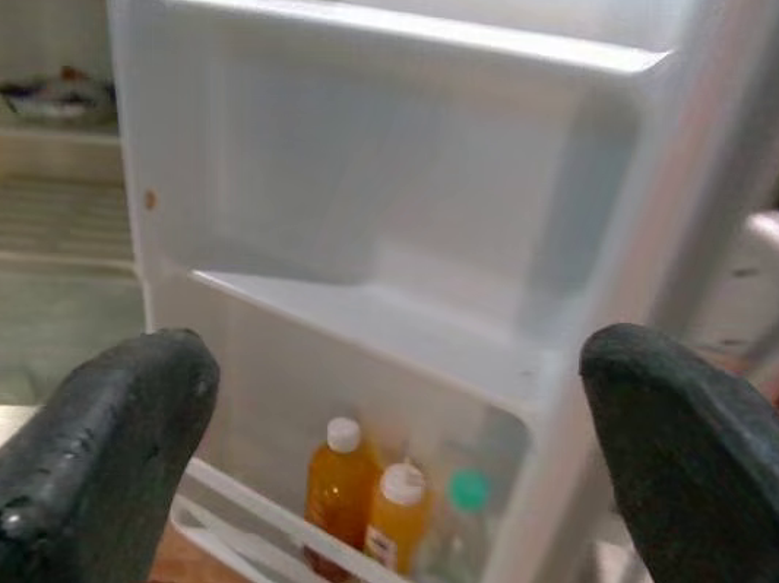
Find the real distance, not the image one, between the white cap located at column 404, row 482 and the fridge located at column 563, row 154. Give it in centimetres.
31.7 cm.
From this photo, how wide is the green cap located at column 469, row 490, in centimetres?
3.2 cm.
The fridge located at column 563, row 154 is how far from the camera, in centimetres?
31.1 cm.
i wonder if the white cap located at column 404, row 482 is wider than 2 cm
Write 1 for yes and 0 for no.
1
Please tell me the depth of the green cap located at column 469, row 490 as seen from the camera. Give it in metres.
0.472 m.
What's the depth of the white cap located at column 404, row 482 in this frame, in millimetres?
518 mm.
